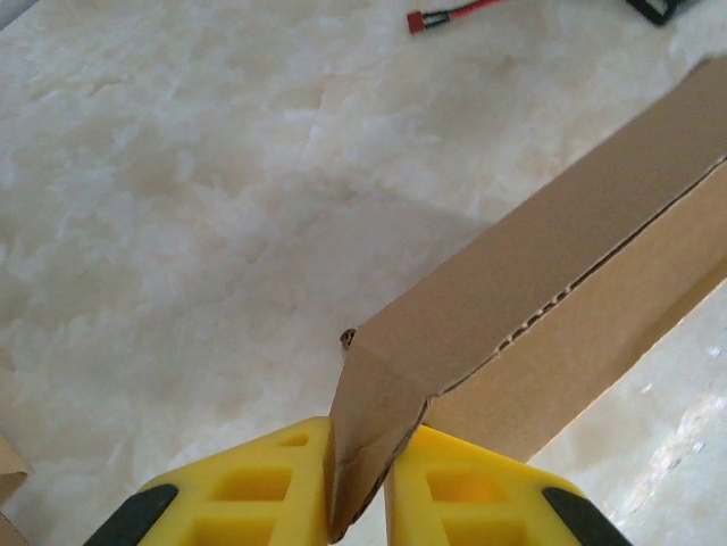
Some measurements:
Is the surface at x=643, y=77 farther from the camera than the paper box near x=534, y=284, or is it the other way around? the surface at x=643, y=77
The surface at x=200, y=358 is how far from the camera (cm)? 28.3cm
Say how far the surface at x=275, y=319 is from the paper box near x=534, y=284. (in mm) 216mm
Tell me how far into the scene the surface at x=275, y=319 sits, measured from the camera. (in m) 0.286m
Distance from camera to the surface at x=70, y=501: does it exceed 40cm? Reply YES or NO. NO
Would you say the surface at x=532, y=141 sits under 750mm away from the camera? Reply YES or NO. YES
